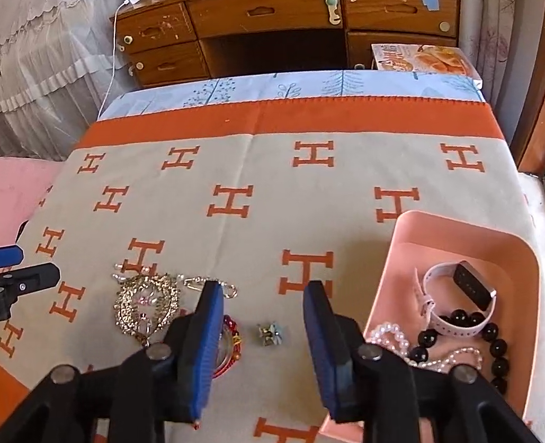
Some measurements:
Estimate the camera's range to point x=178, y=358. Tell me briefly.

In this image, the depth of point x=178, y=358 is roughly 7.6 cm.

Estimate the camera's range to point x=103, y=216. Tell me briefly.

In this image, the depth of point x=103, y=216 is roughly 37.1 cm.

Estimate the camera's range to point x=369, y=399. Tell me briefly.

In this image, the depth of point x=369, y=399 is roughly 6.5 cm.

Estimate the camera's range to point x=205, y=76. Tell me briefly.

In this image, the depth of point x=205, y=76 is roughly 108.1 cm.

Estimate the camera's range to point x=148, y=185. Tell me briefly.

In this image, the depth of point x=148, y=185 is roughly 38.7 cm.

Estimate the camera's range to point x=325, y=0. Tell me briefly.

In this image, the depth of point x=325, y=0 is roughly 74.4 cm.

